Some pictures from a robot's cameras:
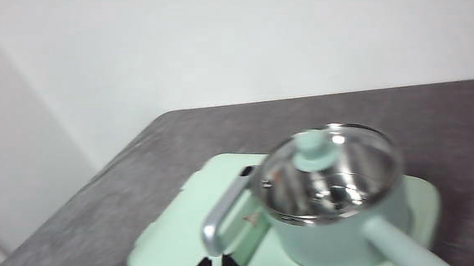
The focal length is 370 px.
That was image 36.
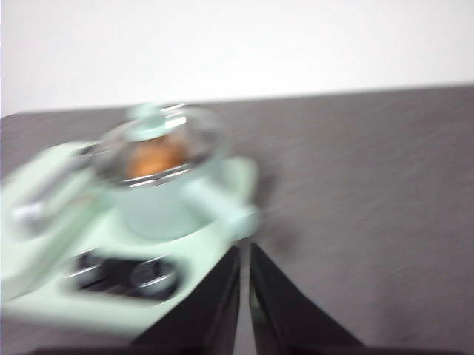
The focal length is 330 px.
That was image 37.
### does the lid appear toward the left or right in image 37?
left

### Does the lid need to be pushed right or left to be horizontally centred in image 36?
left

